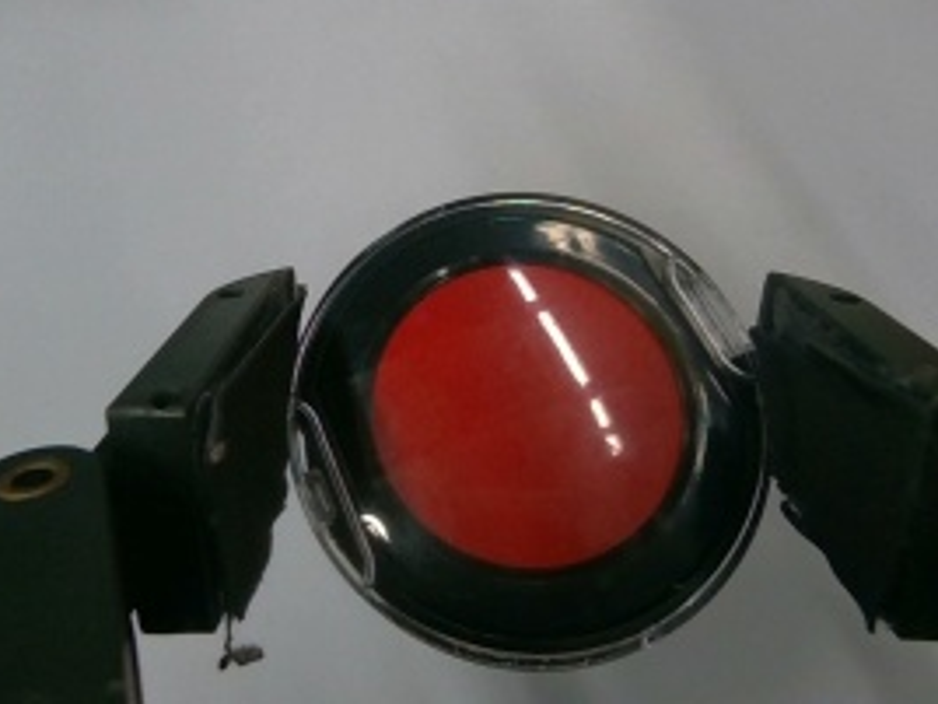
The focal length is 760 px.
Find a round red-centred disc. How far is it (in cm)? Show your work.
Pixel: (530, 415)
Edges: (372, 416), (684, 416)
Size in the image = 684 − 372 = 312 px
Physical size ≈ 3.3 cm
Depth = focal length × physical size ÷ size in the image = 760 × 3.3 ÷ 312 = 8.0 cm
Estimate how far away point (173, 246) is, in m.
0.201
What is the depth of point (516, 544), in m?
0.075
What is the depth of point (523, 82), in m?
0.217
